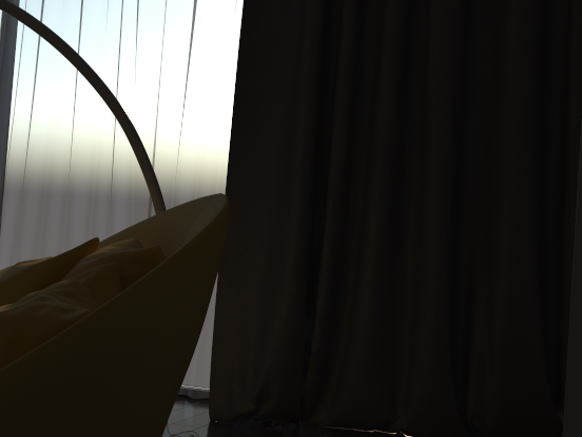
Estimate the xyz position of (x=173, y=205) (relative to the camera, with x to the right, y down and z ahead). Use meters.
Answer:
(-0.59, -0.07, 4.71)

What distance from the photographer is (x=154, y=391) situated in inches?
89.9

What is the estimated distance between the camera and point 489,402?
4.01m

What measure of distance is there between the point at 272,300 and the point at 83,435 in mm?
2099

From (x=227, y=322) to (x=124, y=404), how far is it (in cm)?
208

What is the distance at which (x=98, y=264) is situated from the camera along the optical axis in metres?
2.59

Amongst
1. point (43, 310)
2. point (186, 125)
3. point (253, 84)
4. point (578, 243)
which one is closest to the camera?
point (578, 243)

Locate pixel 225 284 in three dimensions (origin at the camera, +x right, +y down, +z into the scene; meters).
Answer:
(-0.30, 0.30, 4.26)

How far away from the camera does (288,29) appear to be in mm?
4252

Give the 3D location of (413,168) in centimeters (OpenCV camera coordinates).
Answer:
(55, -23, 413)

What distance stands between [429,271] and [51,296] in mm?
2063

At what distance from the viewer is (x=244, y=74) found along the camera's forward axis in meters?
4.26

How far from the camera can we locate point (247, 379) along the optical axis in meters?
4.23

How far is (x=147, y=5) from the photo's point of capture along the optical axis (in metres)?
4.84

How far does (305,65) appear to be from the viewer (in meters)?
4.13

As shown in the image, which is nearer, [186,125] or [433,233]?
[433,233]

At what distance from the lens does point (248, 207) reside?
4.27 meters

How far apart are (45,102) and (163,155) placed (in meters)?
0.74

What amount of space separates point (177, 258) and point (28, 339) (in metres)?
0.37

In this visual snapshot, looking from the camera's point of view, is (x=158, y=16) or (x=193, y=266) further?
(x=158, y=16)

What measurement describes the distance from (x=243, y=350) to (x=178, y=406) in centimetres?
53

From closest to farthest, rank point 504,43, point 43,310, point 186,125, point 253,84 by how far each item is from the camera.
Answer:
point 43,310
point 504,43
point 253,84
point 186,125

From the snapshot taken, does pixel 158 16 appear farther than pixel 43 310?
Yes
